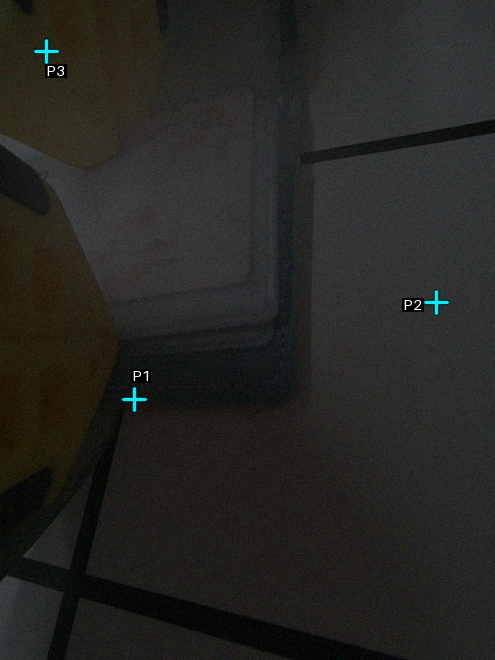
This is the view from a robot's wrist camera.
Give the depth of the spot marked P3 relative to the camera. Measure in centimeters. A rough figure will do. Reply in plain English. The spot marked P3 sits 8 cm from the camera.
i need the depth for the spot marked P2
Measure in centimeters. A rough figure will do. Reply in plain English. The estimated depth of the spot marked P2 from the camera is 8 cm.
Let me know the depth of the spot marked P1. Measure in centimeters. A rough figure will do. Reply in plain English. The estimated depth of the spot marked P1 from the camera is 9 cm.
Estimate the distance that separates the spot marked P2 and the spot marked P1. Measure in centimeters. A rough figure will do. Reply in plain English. A string stretched from the spot marked P2 to the spot marked P1 would measure 6 cm.
